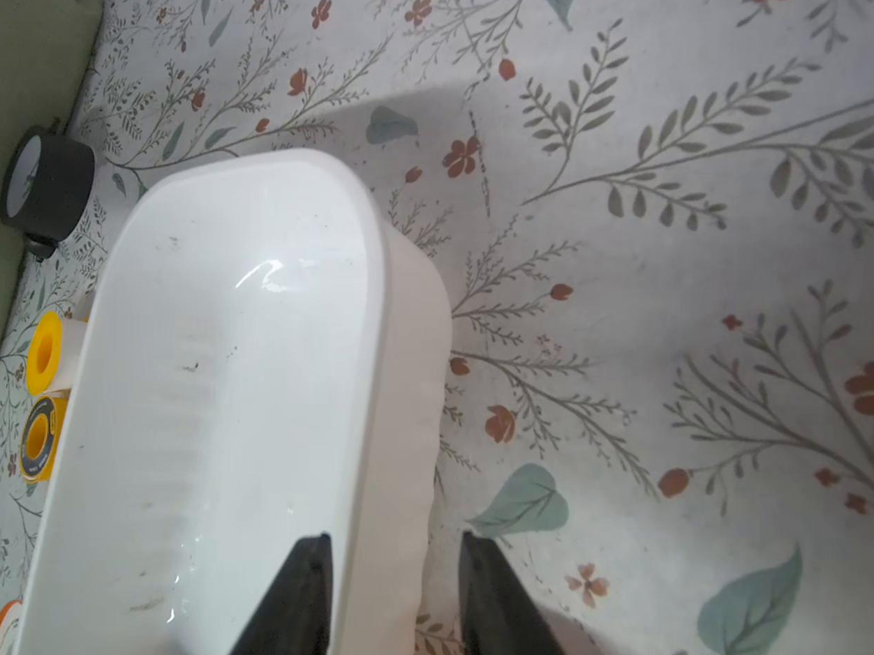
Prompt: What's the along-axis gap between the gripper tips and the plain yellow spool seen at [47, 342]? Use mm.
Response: The plain yellow spool seen at [47, 342] is 231 mm ahead.

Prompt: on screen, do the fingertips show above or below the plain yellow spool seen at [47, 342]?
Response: The fingertips appear below the plain yellow spool seen at [47, 342] in the frame.

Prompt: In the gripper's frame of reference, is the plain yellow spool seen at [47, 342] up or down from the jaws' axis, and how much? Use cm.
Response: The TCP, moving up or down in gripper coordinates to center on the plain yellow spool seen at [47, 342], needs to go 9 cm down.

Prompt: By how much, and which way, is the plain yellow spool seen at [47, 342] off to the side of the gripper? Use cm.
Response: Looks like 26 cm to the left.

